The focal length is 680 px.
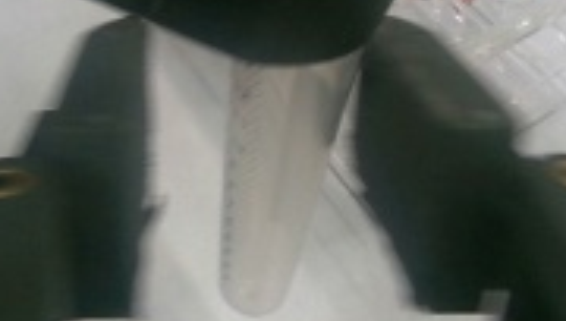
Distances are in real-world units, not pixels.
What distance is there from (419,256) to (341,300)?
0.117m

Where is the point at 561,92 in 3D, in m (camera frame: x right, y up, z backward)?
(0.091, 0.023, -0.235)

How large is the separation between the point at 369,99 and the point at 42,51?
0.176 metres

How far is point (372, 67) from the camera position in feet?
0.320

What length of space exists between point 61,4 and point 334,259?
0.461ft

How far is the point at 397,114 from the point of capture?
92 millimetres

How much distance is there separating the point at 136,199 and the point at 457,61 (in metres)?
0.048

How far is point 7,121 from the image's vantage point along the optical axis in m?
0.227

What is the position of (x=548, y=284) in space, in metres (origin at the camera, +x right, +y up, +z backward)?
(0.025, -0.012, -0.070)

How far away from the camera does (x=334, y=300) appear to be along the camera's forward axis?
202mm

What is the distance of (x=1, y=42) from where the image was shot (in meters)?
0.243

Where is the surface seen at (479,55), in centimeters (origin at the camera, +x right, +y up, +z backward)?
(4.4, 2.4, -15.8)

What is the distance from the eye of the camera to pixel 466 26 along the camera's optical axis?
0.531ft

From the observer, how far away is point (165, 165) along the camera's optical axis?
0.221m

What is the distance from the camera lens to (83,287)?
8.0cm

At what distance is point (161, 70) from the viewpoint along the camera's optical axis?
238 millimetres
